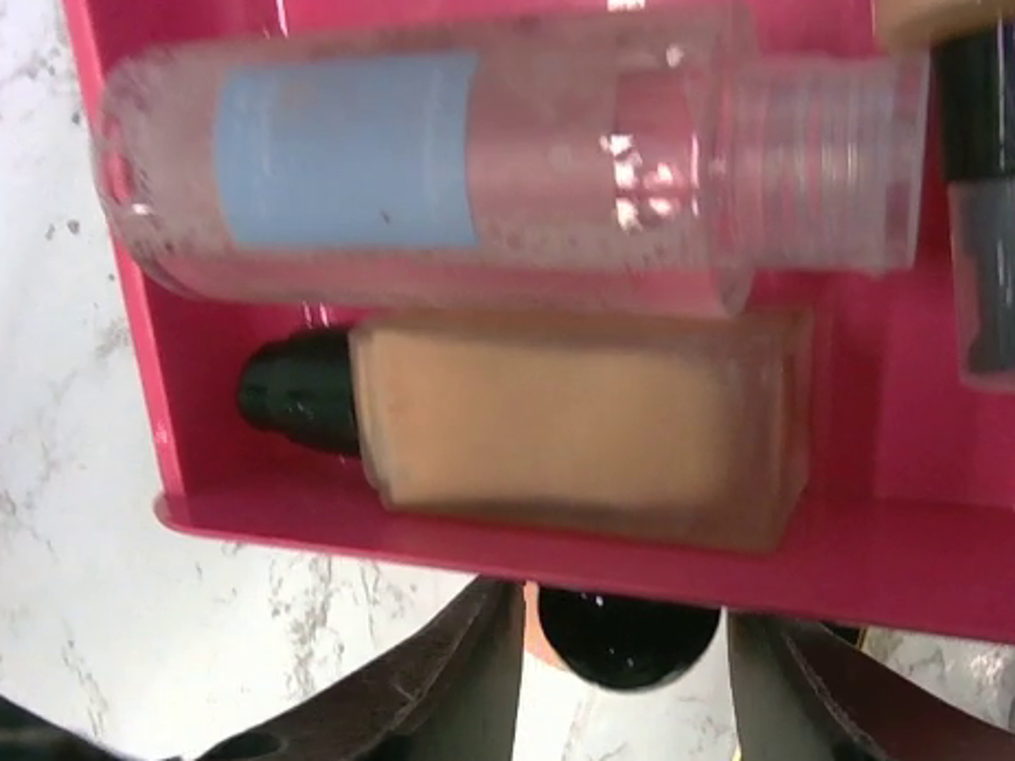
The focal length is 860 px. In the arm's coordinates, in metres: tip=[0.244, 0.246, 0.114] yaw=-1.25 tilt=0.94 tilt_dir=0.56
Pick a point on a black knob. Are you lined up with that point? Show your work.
Black knob: at (628, 645)
Going straight down, the gripper lands at: (624, 582)
Error right in the picture: about 0.004 m
Error up in the picture: about -0.010 m
Picture right, in the arm's axes = (cos(yaw), sin(yaw)) = (cos(-1.25), sin(-1.25)) = (0.315, -0.949)
Picture up, in the arm's axes = (-sin(yaw), cos(yaw)) = (0.949, 0.315)
Move = error right * picture right + error up * picture up = 0.004 * (0.315, -0.949) + (-0.010) * (0.949, 0.315) = (-0.008, -0.007) m
New position = tip + move = (0.244, 0.246) + (-0.008, -0.007) = (0.236, 0.239) m
Distance to move = sqrt((-0.008)^2 + (-0.007)^2) = 0.011 m
Lined up (within 0.02 m)? 0.011 < 0.02, so yes
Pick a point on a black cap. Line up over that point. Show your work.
Black cap: at (297, 382)
Going straight down, the gripper lands at: (624, 582)
Error right in the picture: about -0.051 m
Error up in the picture: about 0.034 m
Picture right, in the arm's axes = (cos(yaw), sin(yaw)) = (cos(-1.25), sin(-1.25)) = (0.315, -0.949)
Picture up, in the arm's axes = (-sin(yaw), cos(yaw)) = (0.949, 0.315)
Move = error right * picture right + error up * picture up = -0.051 * (0.315, -0.949) + 0.034 * (0.949, 0.315) = (0.016, 0.059) m
New position = tip + move = (0.244, 0.246) + (0.016, 0.059) = (0.260, 0.305) m
Distance to move = sqrt(0.016^2 + 0.059^2) = 0.061 m
Lined up before the move (within 0.02 m)? 0.061 >= 0.02, so no
